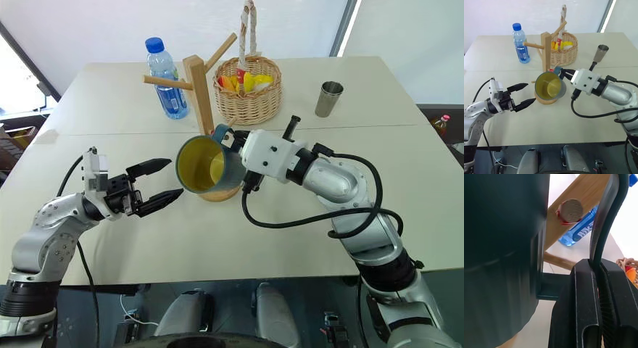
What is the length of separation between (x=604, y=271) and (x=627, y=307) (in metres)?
0.019

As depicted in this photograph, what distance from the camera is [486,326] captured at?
9.7cm

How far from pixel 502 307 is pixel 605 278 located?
0.048 metres

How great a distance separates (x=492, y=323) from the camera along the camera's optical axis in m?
0.097

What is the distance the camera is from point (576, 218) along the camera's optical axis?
0.147 m

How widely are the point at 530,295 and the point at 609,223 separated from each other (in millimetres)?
54

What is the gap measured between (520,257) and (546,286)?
36 mm

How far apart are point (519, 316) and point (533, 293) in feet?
0.047

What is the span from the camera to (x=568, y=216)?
14.5 centimetres

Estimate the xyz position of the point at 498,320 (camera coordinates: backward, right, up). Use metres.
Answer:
(-0.098, -0.025, -0.029)

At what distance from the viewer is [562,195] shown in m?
0.148

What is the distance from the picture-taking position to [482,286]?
0.255 ft

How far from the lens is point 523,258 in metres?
0.083

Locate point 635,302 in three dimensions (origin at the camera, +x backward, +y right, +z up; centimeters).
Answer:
(-6.4, 2.8, -1.4)

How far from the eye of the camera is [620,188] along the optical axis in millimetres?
67

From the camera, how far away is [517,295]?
3.65 inches

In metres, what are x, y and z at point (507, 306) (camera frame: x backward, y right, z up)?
(-0.094, -0.020, -0.021)

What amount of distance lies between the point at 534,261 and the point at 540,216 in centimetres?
2.1
